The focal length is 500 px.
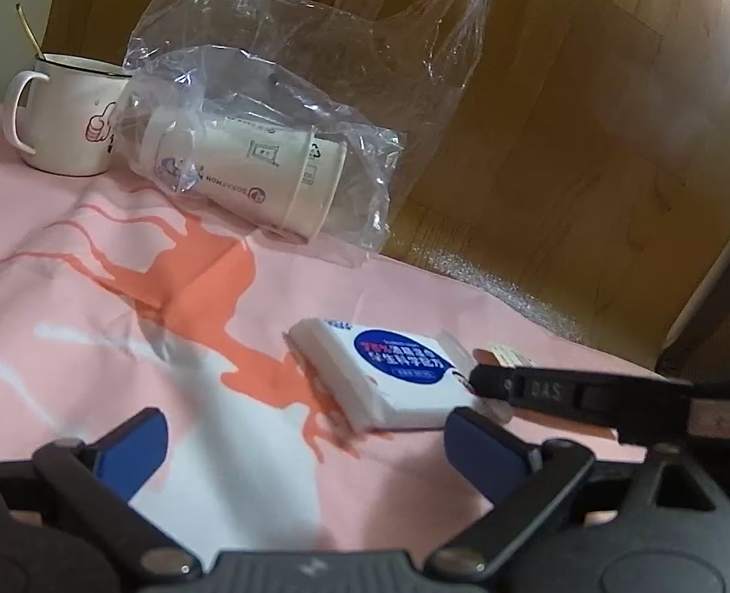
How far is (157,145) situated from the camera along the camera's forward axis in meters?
0.316

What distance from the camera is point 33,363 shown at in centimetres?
15.2

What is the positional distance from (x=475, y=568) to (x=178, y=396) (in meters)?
0.151

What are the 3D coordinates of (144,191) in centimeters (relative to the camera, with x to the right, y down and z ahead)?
(-16.0, -7.8, 33.1)

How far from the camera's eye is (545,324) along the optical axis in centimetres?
49.0

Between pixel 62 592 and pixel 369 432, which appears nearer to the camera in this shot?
pixel 62 592

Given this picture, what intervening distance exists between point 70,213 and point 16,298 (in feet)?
0.345

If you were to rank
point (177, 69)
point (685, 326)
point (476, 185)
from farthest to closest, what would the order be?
point (685, 326), point (476, 185), point (177, 69)

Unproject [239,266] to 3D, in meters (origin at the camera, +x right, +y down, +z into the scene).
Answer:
(-0.077, -0.018, 0.299)

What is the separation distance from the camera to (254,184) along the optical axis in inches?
13.72

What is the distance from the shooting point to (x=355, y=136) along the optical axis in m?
0.362

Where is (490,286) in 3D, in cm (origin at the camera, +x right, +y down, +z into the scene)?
(12.6, -1.0, 48.7)

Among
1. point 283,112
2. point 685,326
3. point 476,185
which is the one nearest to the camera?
point 283,112

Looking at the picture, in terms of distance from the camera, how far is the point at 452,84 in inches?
15.69

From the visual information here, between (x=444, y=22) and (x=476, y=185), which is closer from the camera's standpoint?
(x=444, y=22)

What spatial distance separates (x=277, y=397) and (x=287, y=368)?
23mm

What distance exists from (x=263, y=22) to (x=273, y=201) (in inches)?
6.45

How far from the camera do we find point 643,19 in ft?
1.163

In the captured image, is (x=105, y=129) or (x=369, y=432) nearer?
(x=369, y=432)

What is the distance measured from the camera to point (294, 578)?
2.11 inches

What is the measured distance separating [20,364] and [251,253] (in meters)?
0.190

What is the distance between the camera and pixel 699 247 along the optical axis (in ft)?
1.459

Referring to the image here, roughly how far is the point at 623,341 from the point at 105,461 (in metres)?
0.541
